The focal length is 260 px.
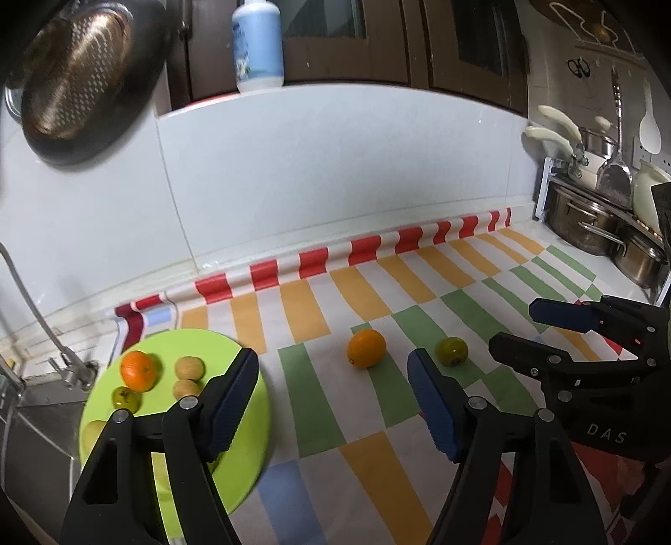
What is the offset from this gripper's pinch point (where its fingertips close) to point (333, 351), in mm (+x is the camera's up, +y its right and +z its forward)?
(-30, 1, 114)

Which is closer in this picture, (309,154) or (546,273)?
(309,154)

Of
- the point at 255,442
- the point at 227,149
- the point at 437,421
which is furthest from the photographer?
the point at 227,149

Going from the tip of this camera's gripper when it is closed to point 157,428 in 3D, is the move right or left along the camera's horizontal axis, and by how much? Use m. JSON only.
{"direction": "left", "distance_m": 0.058}

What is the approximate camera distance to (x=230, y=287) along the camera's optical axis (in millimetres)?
318

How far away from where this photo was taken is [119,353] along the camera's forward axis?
24.9 cm

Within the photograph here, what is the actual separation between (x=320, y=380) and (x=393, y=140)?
30.9 cm

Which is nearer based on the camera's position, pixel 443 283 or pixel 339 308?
pixel 339 308

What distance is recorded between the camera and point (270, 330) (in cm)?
27.3

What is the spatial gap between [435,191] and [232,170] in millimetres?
305

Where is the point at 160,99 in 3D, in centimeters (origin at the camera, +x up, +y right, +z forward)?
(21.7, -20.2, 19.1)

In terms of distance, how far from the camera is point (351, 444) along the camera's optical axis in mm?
167

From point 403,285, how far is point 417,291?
2.0cm

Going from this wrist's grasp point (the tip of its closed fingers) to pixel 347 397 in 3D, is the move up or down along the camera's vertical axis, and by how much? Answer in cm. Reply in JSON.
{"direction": "down", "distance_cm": 6.0}

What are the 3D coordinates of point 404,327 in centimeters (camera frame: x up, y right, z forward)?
(-4.5, 7.6, 26.1)

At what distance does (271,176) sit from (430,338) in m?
0.26

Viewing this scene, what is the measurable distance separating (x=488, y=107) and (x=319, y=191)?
34.9 cm

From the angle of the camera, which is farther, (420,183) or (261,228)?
(420,183)

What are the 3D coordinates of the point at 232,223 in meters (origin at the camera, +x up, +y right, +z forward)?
(0.076, -0.124, 0.297)

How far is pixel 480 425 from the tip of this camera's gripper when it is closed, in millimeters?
84

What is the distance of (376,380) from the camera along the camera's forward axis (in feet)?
0.70

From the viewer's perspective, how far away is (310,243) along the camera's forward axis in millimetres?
341

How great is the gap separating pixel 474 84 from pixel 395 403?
569 millimetres

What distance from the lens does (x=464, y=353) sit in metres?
0.20

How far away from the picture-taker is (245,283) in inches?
12.69

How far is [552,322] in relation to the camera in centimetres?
13.4

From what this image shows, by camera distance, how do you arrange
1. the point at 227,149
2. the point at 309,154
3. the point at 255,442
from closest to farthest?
the point at 255,442 → the point at 227,149 → the point at 309,154
